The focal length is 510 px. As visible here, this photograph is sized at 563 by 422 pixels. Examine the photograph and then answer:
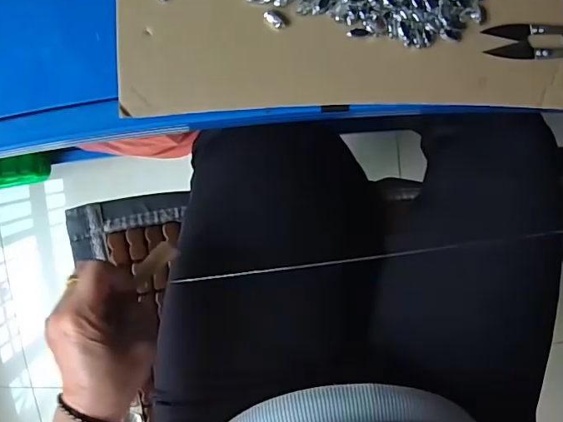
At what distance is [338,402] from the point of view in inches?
13.51

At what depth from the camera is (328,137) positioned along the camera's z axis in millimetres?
472

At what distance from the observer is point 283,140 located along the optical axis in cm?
43.1

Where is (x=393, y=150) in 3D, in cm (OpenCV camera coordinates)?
(19.8, -10.9, 89.2)

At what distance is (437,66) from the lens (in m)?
0.290

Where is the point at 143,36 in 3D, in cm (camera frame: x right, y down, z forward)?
(-8.0, -10.5, 28.6)

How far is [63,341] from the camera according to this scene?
306 millimetres

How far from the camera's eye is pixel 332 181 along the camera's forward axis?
0.462m

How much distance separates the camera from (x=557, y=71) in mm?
291

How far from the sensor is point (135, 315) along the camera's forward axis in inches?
13.70

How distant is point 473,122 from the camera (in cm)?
45.5
